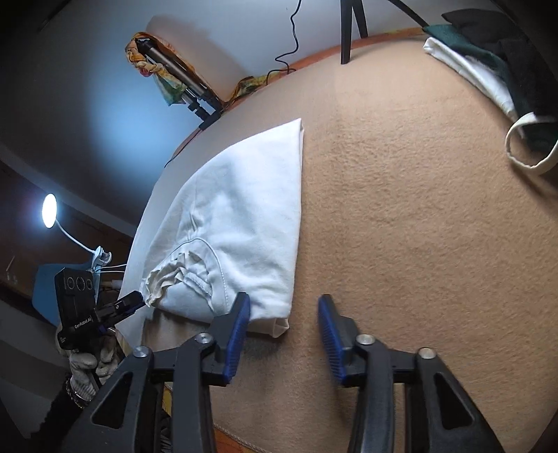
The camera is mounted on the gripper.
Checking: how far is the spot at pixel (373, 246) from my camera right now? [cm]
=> The distance from the camera to the spot at pixel (373, 246) is 11.3 centimetres.
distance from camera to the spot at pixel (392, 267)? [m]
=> The camera is separated from the spot at pixel (392, 267) by 0.102 metres.
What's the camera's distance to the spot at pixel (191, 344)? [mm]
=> The spot at pixel (191, 344) has a depth from the camera of 70 millimetres.
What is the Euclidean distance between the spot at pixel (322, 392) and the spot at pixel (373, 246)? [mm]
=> The Euclidean distance from the spot at pixel (322, 392) to the spot at pixel (373, 246) measures 91 millimetres.
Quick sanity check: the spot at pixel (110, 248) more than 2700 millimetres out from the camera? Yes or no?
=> No
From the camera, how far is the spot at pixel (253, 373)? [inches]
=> The camera is separated from the spot at pixel (253, 373) by 5.3 inches.
